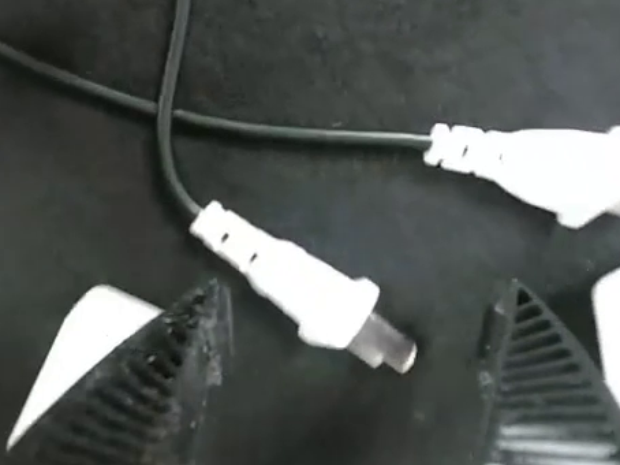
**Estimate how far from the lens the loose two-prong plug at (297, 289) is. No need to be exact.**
Approximately 5 inches.

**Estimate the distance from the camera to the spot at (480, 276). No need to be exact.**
Approximately 6 inches.

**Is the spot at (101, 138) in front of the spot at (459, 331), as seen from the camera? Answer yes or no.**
Yes.

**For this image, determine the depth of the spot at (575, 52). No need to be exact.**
Approximately 6 inches.

